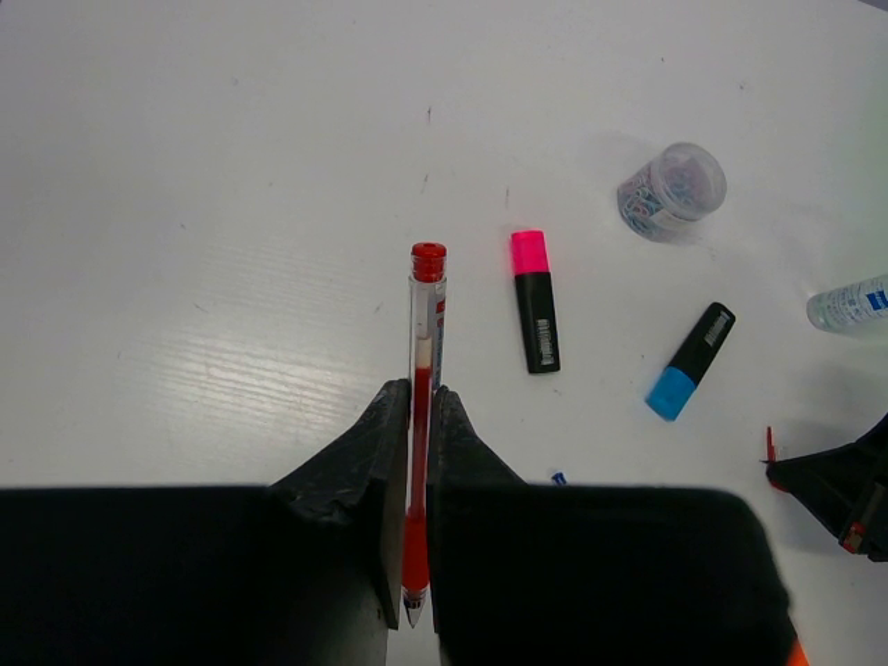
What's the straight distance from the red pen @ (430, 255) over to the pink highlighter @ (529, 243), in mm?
approximately 287 mm
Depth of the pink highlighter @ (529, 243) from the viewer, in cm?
approximately 39.7 cm
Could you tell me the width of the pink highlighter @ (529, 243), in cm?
approximately 2.5 cm
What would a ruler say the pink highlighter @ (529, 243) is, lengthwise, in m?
approximately 0.104 m
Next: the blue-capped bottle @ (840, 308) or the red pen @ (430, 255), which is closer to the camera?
the red pen
